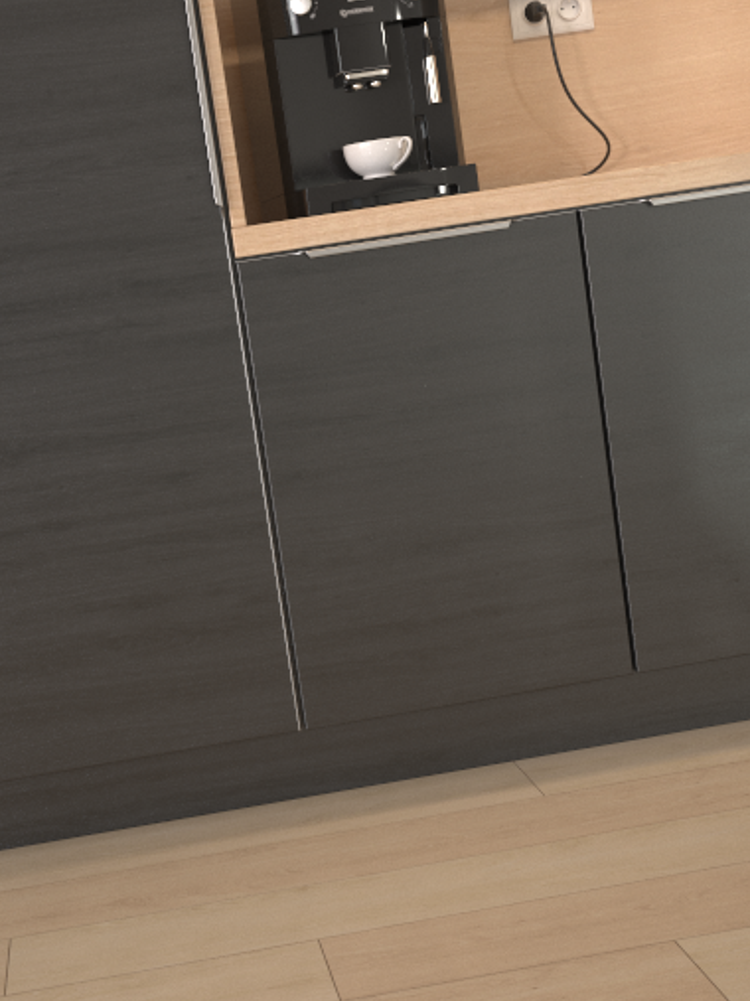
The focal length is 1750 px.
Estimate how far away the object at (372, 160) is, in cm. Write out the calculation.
Edge pixels: (344, 159), (412, 149)
Actual size ~ 10.1 cm
Size in the image = sqrt((412 - 344)**2 + (159 - 149)**2) = 69 px
Distance from the camera = focal length * actual size / size in the image = 1750 * 10.1 / 69 = 256.2 cm
